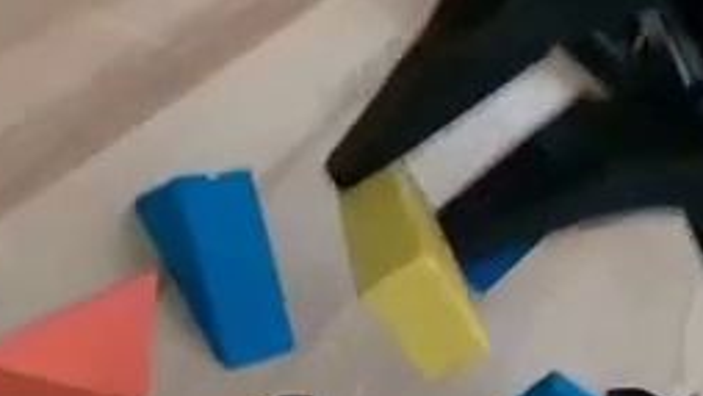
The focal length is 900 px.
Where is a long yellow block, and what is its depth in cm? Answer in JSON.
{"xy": [402, 258], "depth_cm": 16.5}
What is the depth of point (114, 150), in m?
0.30
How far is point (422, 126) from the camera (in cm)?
18.6
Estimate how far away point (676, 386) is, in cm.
40.9
